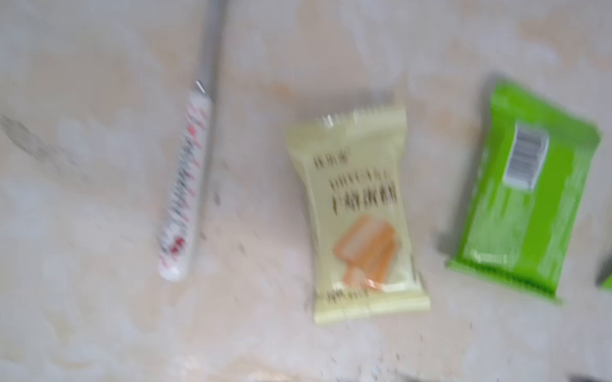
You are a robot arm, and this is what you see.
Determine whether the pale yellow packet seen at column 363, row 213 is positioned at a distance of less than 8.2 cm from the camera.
no
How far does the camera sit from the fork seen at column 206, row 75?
16.5 cm
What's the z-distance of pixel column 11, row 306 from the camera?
16.2 cm
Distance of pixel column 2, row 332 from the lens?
16.2 cm
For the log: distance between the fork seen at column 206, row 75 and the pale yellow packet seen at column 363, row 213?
9.4 cm
